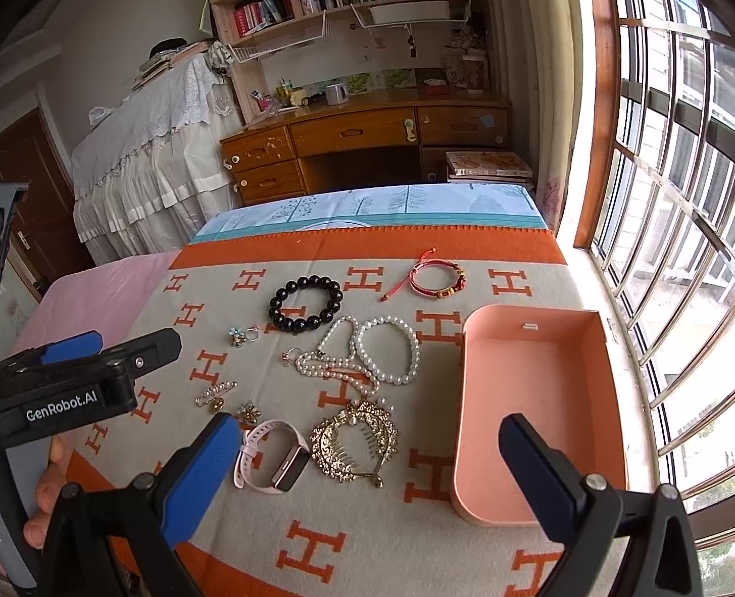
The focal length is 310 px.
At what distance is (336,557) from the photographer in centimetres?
16.8

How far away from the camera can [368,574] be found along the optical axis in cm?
15.6

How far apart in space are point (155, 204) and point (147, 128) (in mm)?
430

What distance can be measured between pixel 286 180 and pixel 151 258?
657mm

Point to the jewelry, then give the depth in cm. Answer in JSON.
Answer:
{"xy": [358, 361], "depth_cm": 29.5}

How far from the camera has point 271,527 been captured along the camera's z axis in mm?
190

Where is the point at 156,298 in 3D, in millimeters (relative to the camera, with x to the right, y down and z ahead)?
(-375, -9, 457)

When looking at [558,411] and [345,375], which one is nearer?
[558,411]

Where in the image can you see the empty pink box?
[535, 422]

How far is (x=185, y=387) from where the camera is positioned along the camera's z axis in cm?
30.8

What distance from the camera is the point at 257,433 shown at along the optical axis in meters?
0.24

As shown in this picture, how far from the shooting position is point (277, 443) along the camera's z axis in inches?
9.66

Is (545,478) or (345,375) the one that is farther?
(345,375)

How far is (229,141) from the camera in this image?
1127 millimetres

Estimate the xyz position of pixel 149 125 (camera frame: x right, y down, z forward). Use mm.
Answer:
(-1108, -922, 1108)

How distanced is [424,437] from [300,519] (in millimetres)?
122

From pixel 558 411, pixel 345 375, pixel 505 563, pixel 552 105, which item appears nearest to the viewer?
pixel 505 563

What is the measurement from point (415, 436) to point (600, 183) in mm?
934

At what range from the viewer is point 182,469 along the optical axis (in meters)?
0.06
